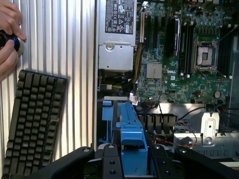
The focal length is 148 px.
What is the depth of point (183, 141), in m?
0.333
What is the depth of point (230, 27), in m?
0.426
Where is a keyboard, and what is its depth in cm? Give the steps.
Pixel: (34, 119)
Opposite edges: (10, 123), (57, 131)
Size in the image = √((57 − 10)² + (131 − 123)²) = 48 px
Physical size ≈ 12.3 cm
Depth = focal length × physical size ÷ size in the image = 148 × 12.3 ÷ 48 = 37.9 cm
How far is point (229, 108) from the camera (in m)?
0.452
